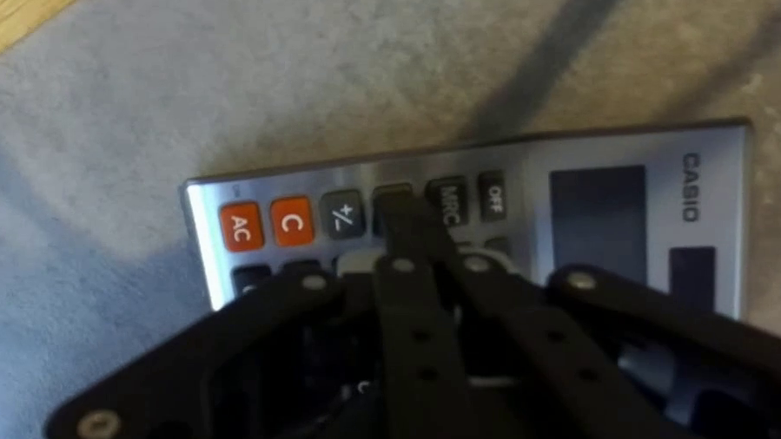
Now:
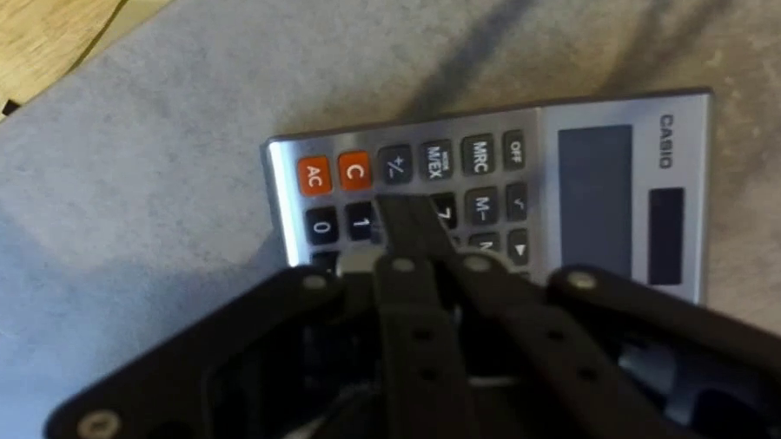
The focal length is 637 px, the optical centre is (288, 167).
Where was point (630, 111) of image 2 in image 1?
[643, 148]
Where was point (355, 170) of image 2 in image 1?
[292, 221]
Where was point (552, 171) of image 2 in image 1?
[543, 223]
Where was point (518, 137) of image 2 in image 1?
[497, 180]
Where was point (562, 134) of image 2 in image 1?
[555, 176]
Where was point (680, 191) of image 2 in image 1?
[710, 251]
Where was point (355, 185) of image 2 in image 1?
[292, 239]
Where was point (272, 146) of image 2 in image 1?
[191, 189]
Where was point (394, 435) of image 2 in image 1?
on the gripper
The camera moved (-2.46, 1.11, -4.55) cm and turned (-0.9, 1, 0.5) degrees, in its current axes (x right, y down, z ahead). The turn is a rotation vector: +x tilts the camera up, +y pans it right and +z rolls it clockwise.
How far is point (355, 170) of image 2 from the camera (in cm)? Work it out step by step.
In image 1: (292, 221)
Lens distortion: small
With the camera's turn undone = (292, 221) rotated by (0.9, -1, -0.5) degrees = (281, 211)
Shift in x = 281 - 355 = -74 px
Pixels from centre = 281 - 288 = -7 px
Depth = (focal length * move right - pixels from centre * move ahead) / shift = (637 * (-2.46) - (-7) * (-4.55)) / (-74) = (-1567.02 - 31.85) / (-74) = -1598.87 / (-74) = 21.6 cm
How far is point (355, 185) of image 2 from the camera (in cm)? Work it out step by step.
In image 1: (292, 239)
Lens distortion: small
With the camera's turn undone = (292, 239) rotated by (0.9, -1, -0.5) degrees = (281, 229)
Shift in x = 281 - 355 = -74 px
Pixels from centre = 281 - 288 = -7 px
Depth = (focal length * move right - pixels from centre * move ahead) / shift = (637 * (-2.46) - (-7) * (-4.55)) / (-74) = (-1567.02 - 31.85) / (-74) = -1598.87 / (-74) = 21.6 cm
